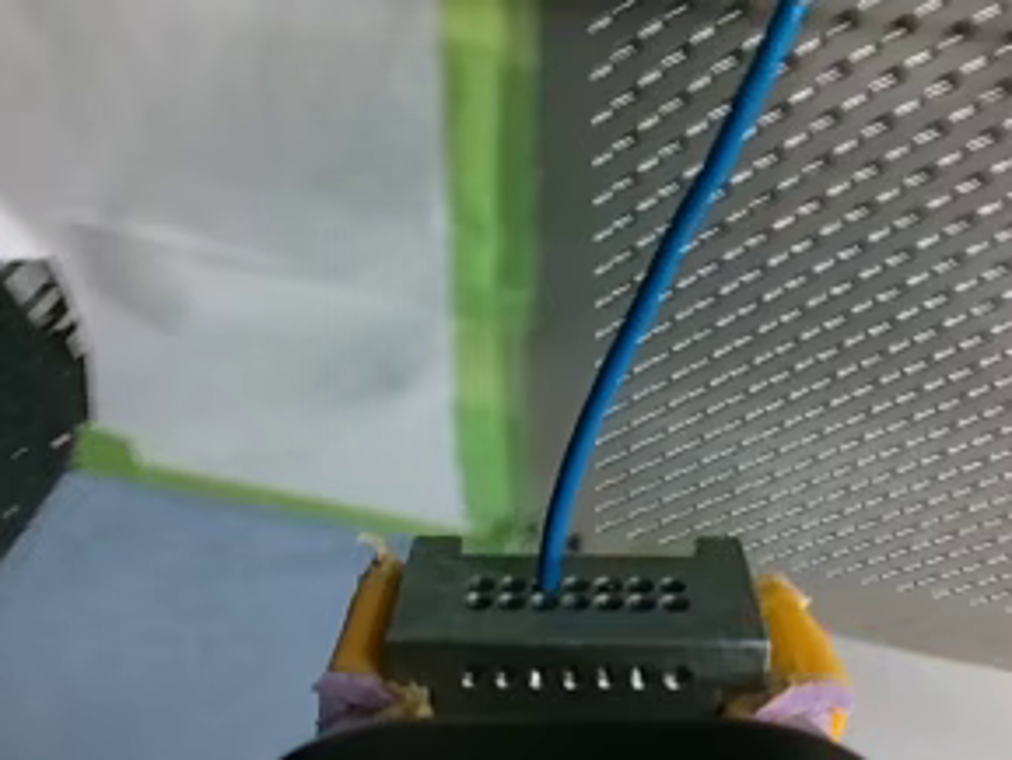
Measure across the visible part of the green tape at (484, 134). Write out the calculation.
True span ≈ 4.0 cm
Opposite edges: (456, 271), (534, 271)
Span in the image = 534 − 456 = 78 px
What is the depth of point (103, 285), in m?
0.622
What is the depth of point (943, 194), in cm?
43.2
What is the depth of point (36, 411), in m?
0.652
